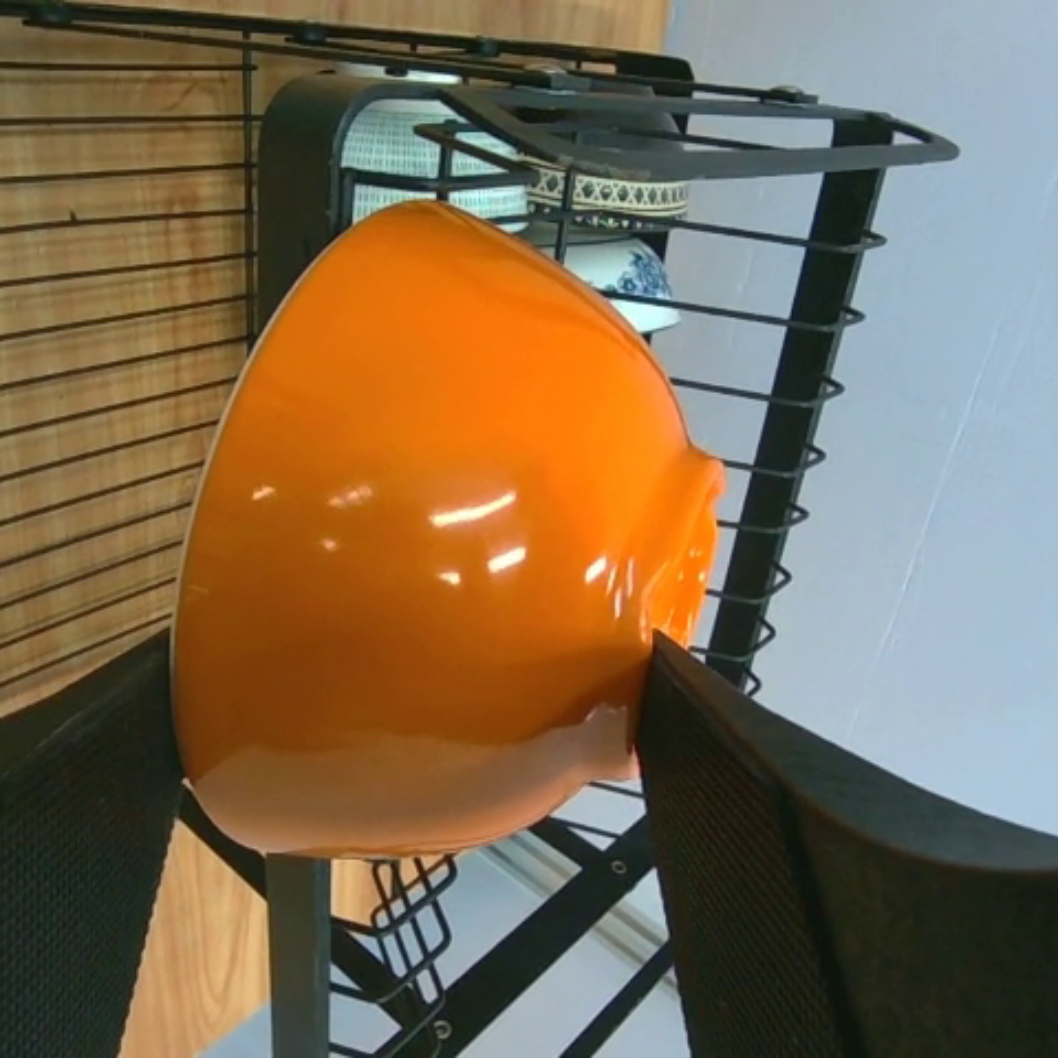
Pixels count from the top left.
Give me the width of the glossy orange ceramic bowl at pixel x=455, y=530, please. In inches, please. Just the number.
2.4
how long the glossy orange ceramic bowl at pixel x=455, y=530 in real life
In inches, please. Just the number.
3.4
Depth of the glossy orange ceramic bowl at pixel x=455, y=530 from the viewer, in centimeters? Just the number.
11.0
